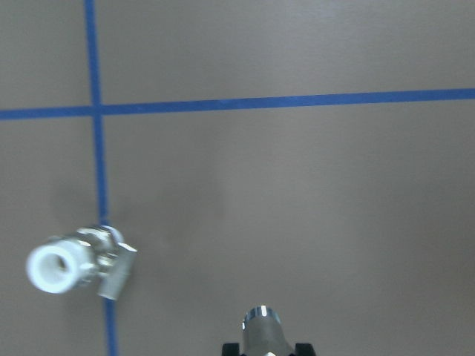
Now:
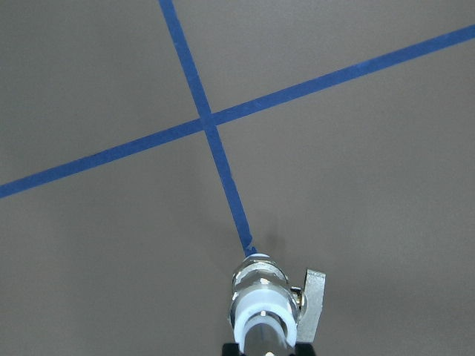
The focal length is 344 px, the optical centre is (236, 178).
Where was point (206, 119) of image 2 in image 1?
[95, 107]
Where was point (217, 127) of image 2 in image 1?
[103, 116]
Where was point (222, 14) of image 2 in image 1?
[132, 32]
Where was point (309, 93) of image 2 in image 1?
[180, 111]
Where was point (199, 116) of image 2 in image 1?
[90, 104]
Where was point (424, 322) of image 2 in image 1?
[220, 318]
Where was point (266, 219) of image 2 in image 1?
[120, 200]
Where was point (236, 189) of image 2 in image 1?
[104, 170]
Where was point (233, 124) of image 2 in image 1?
[116, 119]
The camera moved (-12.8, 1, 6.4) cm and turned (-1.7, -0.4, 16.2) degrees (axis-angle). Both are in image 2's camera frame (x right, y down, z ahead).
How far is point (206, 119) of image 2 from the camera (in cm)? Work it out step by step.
Same point in image 1: (95, 107)
Lens distortion: small
Without the rotation = (95, 107) rotated by (1.7, 0.4, -16.2) degrees = (81, 139)
Disparity in x = 81 - 206 = -125 px
Pixels from centre = 81 - 236 = -155 px
Depth = (focal length * move right - pixels from centre * move ahead) / disparity = (344 * (-12.8) - (-155) * 6.4) / (-125) = (-4403.2 - (-992)) / (-125) = -3411.2 / (-125) = 27.3 cm
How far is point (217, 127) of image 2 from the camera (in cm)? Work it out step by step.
Same point in image 1: (103, 116)
Lens distortion: small
Without the rotation = (103, 116) rotated by (1.7, 0.4, -16.2) degrees = (92, 145)
Disparity in x = 92 - 217 = -125 px
Pixels from centre = 92 - 236 = -144 px
Depth = (focal length * move right - pixels from centre * move ahead) / disparity = (344 * (-12.8) - (-144) * 6.4) / (-125) = (-4403.2 - (-921.6)) / (-125) = -3481.6 / (-125) = 27.9 cm
